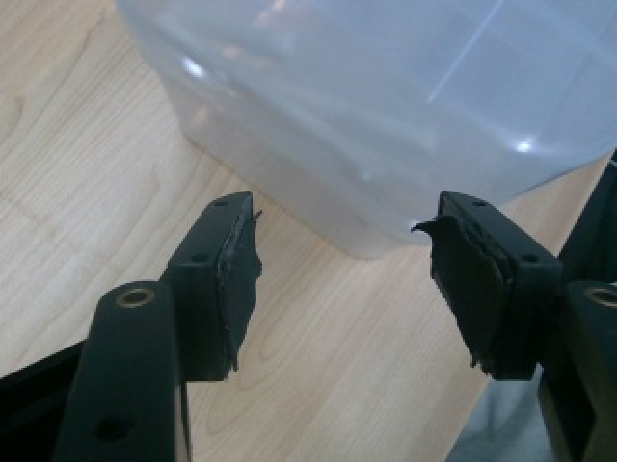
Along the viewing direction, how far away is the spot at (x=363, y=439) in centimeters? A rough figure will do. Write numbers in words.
Twenty-five centimetres

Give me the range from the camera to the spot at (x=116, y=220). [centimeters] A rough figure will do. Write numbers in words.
Twenty-six centimetres

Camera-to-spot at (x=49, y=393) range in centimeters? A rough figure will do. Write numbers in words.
Seven centimetres

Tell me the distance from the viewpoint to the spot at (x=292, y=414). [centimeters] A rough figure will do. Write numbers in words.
Twenty-five centimetres

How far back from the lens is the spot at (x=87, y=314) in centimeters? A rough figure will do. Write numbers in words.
Twenty-five centimetres

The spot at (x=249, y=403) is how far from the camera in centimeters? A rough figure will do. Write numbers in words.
Twenty-five centimetres

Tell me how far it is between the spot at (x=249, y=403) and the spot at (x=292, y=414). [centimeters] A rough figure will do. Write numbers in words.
Three centimetres

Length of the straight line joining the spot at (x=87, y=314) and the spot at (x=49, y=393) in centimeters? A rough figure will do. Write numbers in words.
Twenty centimetres

